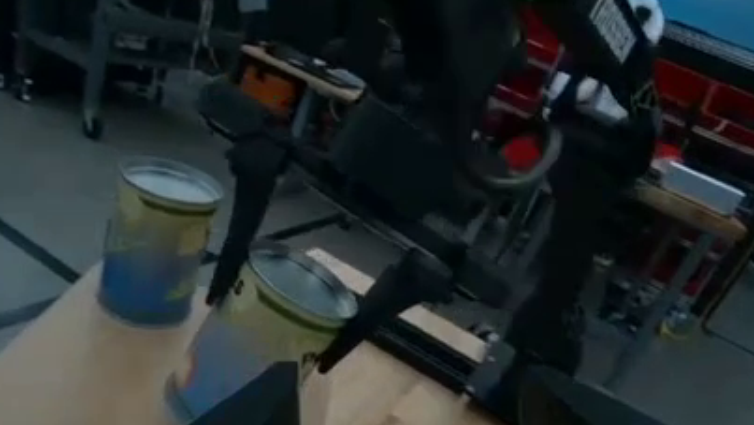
Input: Can you see whether the silver-topped can seen at [285, 307] or the blue-grey-topped can seen at [169, 195] is farther from the camera?
A) the blue-grey-topped can B) the silver-topped can
Output: A)
Input: I'm about to grab the blue-grey-topped can seen at [169, 195]. How wide is it?
A) 6 centimeters B) 13 centimeters
Output: A)
Input: Determine the length of the blue-grey-topped can seen at [169, 195].
A) 12 centimeters B) 21 centimeters
Output: A)
